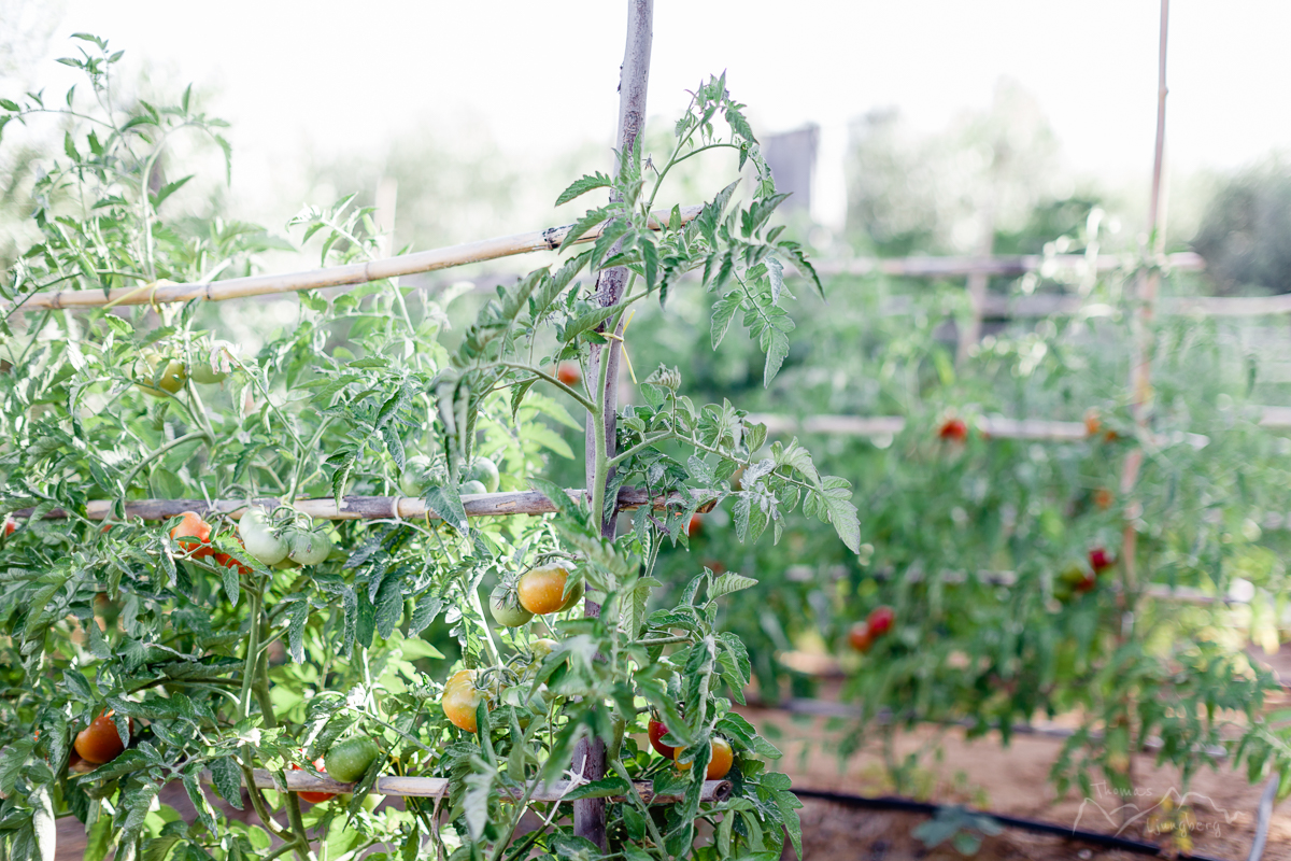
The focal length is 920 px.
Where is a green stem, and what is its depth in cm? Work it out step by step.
Pixel: (553, 382)
Edge pixels: (499, 362), (595, 407)
Apparent span = sqrt((595 - 499)^2 + (407 - 362)^2) = 106 px
Real span: about 13.2 cm
Distance from the camera = focal length * real span / apparent span = 920 * 13.2 / 106 = 114.6 cm
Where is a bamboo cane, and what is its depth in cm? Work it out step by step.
Pixel: (374, 504)
Edge pixels: (18, 513), (710, 498)
Apparent span = sqrt((710 - 18)^2 + (513 - 498)^2) = 692 px
Real span: about 101.1 cm
Distance from the camera = focal length * real span / apparent span = 920 * 101.1 / 692 = 134.4 cm
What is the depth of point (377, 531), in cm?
139.1
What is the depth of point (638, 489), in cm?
126.0
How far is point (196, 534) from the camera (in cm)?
137.7
